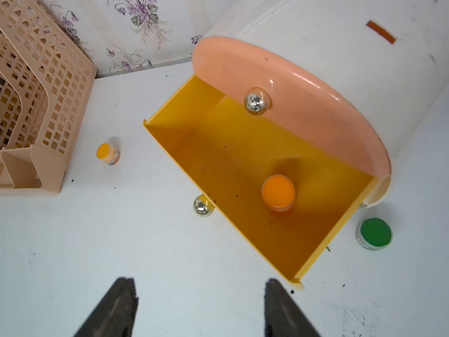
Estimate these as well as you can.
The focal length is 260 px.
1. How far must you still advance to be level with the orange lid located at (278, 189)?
0.161 meters or so.
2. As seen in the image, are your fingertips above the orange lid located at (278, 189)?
No.
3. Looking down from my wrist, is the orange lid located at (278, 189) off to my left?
no
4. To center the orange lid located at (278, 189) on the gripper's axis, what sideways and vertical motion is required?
Go 0.088 meters to the right and 0.073 meters down.
